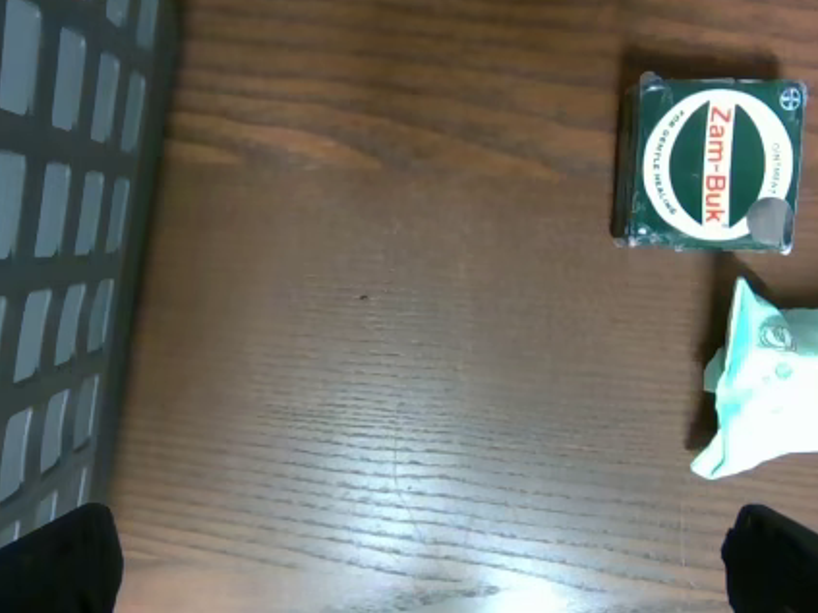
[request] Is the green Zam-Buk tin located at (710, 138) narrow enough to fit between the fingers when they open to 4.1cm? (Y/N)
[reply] N
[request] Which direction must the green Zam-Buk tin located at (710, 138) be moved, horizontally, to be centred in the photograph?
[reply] left
